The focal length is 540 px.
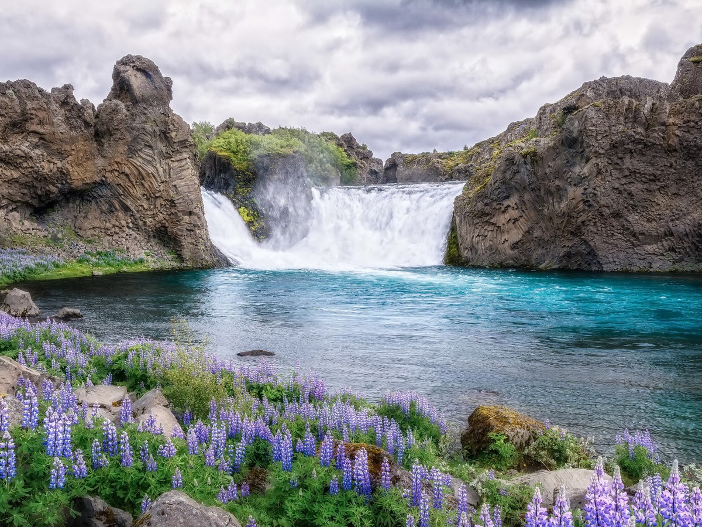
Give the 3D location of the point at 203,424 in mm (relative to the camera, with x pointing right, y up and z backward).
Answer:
(-1919, -2091, -6938)

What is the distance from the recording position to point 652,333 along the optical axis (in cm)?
1727

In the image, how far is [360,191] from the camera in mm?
51496

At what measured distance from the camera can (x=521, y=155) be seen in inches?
1552

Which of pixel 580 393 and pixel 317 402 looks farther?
pixel 580 393

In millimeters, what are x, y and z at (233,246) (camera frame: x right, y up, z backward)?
(-10327, 1467, -46892)

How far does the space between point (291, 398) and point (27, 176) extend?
3395 cm

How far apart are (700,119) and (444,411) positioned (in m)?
34.8

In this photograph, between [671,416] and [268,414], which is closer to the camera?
[268,414]

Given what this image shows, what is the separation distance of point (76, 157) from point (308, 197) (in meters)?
21.1

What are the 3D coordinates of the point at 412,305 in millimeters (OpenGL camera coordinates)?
(2571, -1793, -22836)

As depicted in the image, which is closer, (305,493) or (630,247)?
(305,493)

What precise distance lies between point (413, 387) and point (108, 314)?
1329cm

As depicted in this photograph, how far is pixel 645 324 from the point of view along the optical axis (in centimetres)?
1886

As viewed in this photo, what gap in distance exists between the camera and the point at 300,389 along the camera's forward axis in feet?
31.3

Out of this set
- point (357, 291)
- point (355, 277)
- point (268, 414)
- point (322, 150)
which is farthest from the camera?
point (322, 150)

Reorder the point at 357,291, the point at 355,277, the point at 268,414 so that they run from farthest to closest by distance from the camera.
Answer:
the point at 355,277
the point at 357,291
the point at 268,414

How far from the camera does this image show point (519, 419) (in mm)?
8415

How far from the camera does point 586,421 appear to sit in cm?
962

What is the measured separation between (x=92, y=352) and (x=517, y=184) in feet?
113

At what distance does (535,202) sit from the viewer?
39.4m

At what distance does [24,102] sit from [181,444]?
123ft

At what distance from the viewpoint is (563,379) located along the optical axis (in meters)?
12.2
